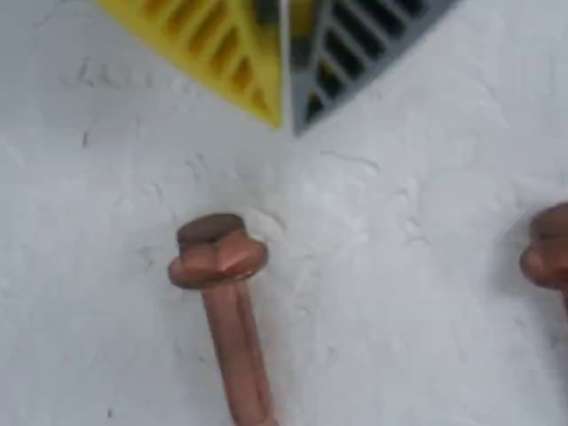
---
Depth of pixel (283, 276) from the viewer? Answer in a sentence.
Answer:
The estimated depth of pixel (283, 276) from the camera is 13.4 cm.
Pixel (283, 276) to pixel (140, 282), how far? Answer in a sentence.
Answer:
Going straight from pixel (283, 276) to pixel (140, 282) covers 4.8 cm.
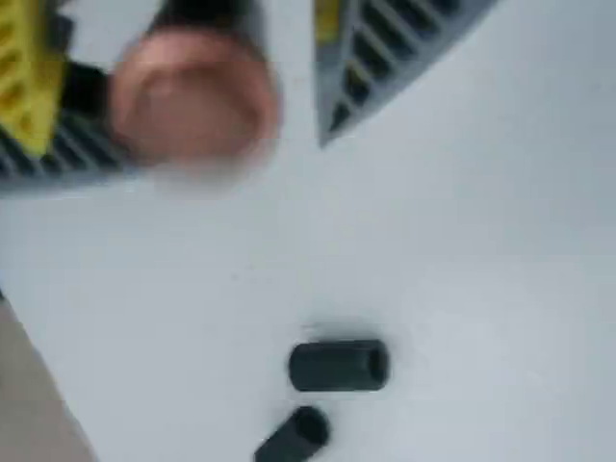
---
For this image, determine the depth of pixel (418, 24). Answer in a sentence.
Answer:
Measured from the camera, pixel (418, 24) is 7.7 cm away.
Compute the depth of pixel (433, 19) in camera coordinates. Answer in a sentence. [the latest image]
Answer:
Measured from the camera, pixel (433, 19) is 7.6 cm away.
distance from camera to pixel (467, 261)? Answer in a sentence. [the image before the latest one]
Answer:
The distance from the camera to pixel (467, 261) is 13.2 cm.
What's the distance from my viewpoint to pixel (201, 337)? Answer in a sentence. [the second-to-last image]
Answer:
From where the picture was taken, pixel (201, 337) is about 13.9 cm away.
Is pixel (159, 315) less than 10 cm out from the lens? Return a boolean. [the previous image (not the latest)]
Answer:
False
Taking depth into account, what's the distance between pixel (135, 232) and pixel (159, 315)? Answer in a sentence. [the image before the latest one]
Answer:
The vector from pixel (135, 232) to pixel (159, 315) has a length of 2.9 cm.
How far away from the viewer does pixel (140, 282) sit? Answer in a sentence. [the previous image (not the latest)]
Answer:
The distance between the lens and pixel (140, 282) is 13.7 cm.
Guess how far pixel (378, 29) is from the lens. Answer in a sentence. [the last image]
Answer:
Relative to the camera, pixel (378, 29) sits at a depth of 7.9 cm.
